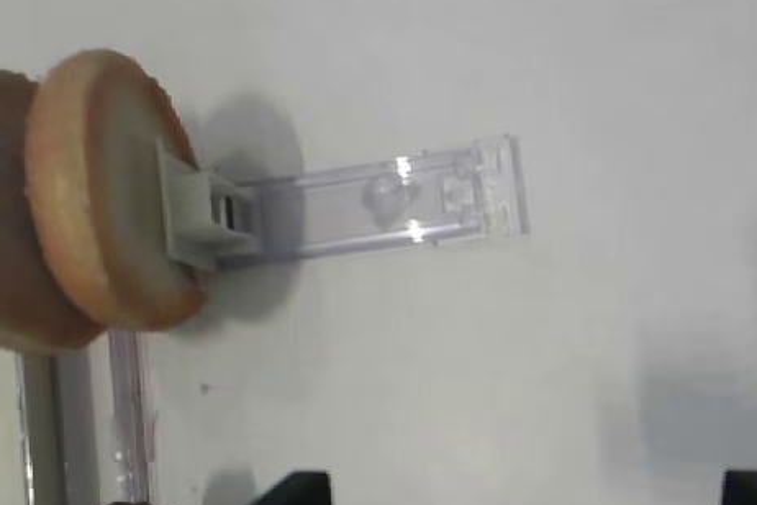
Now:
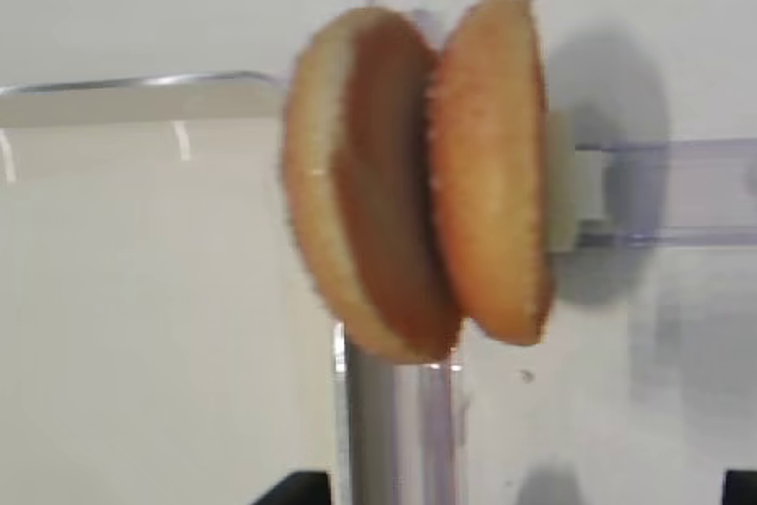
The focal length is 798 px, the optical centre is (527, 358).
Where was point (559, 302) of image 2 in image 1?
[227, 318]
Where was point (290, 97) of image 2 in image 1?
out of view
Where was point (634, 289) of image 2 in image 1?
[287, 299]
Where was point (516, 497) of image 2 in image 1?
[201, 501]
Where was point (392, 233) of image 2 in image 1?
out of view
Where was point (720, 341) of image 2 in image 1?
[360, 335]
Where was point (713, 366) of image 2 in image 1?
[357, 357]
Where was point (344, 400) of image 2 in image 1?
[31, 422]
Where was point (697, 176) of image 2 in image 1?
[325, 200]
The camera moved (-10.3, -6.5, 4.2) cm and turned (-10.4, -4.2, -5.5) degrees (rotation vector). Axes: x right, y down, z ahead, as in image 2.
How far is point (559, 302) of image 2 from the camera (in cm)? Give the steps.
In image 1: (227, 318)
Lens distortion: small
Corrected for the turn = (227, 318) rotated by (10.4, 4.2, 5.5) degrees = (297, 146)
Disparity in x = 297 - 559 = -262 px
Pixels from centre = 297 - 527 = -230 px
Depth = (focal length * move right - pixels from centre * move ahead) / disparity = (798 * (-10.3) - (-230) * 4.2) / (-262) = (-8219.4 - (-966)) / (-262) = -7253.4 / (-262) = 27.7 cm
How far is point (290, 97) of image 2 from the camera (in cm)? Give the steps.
In image 1: out of view, so can't triangulate
Estimated depth: about 18.0 cm
